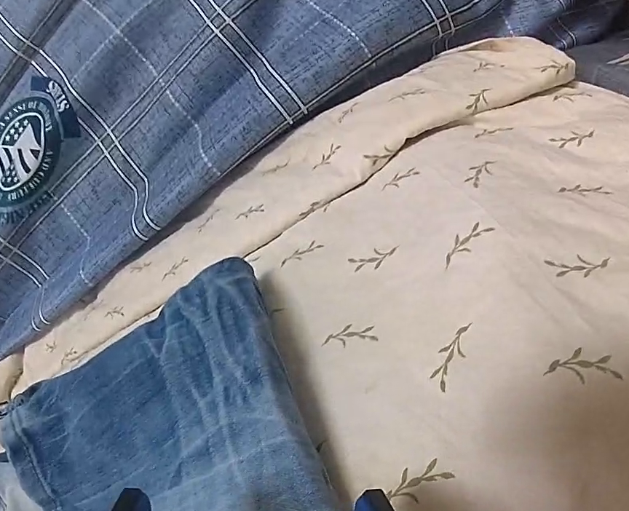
nearer the camera? the surface at column 81, row 464 or the leaf-print cream sheet @ column 568, row 302
Answer:
The leaf-print cream sheet @ column 568, row 302
Does the camera see the surface at column 392, row 219 from a shorter distance than the surface at column 359, row 455? Answer yes or no.
Answer:
No
Give me the depth of the surface at column 572, row 293. Roughly is fine.
Answer:
About 15 cm
I need to know if the surface at column 10, row 189 is closer than 90 cm to the camera. Answer yes or no.
Answer:
Yes
Which is nearer to us in this shot, the surface at column 227, row 472 or the surface at column 185, row 1?
Answer:
The surface at column 227, row 472
Checking: how far is the leaf-print cream sheet @ column 568, row 302 from the surface at column 227, row 472? Roughly is fine.
Answer:
About 15 cm
